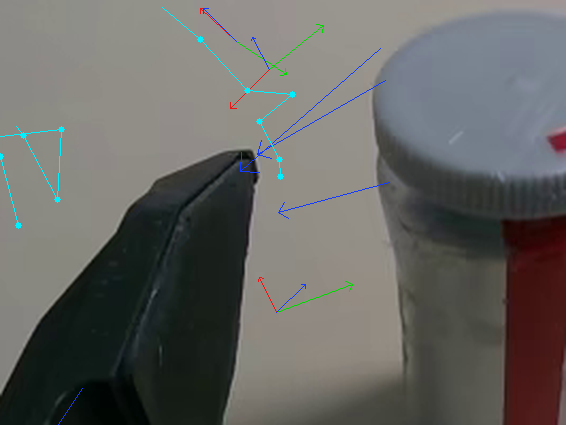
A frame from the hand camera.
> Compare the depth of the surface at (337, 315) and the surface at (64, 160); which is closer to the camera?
The surface at (337, 315) is nearer the lens.
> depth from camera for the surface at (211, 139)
Somewhere near 311 millimeters.
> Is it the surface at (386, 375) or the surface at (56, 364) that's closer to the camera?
the surface at (56, 364)
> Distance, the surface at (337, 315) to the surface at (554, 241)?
approx 125 millimeters
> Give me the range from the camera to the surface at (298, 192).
Looks like 286 millimeters.
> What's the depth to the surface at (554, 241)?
That's 125 millimeters.
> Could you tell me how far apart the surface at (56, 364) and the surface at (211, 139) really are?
Approximately 231 millimeters.
